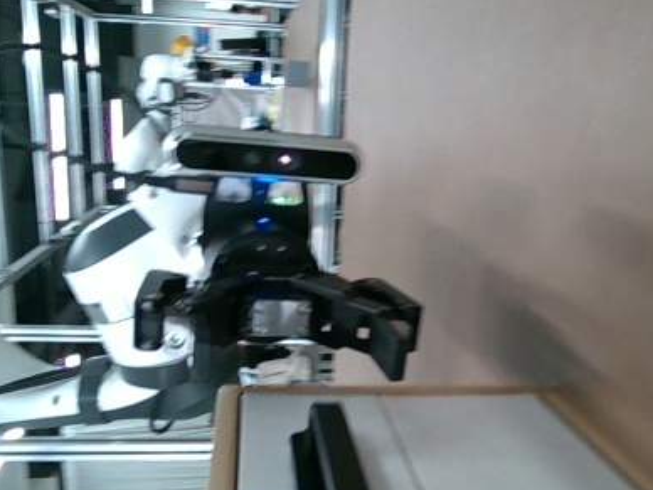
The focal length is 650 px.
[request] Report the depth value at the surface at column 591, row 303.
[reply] 35.5 cm
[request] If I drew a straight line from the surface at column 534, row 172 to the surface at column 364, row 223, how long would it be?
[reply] 65.4 cm
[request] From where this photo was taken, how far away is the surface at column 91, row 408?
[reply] 59.0 cm
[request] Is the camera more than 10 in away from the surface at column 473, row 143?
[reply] Yes
